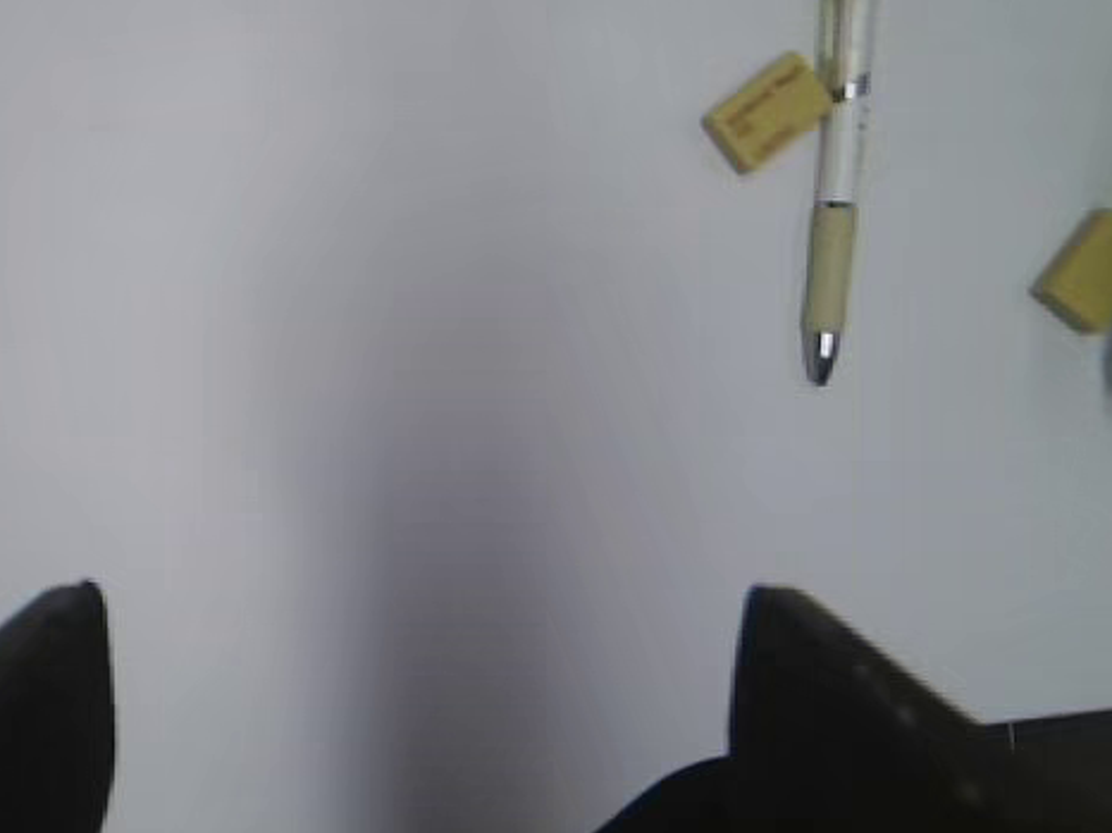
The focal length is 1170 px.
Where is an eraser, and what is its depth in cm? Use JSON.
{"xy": [783, 101], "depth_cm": 34.0}
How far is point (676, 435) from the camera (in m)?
0.35
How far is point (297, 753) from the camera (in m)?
0.35
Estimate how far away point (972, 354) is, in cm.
35.7
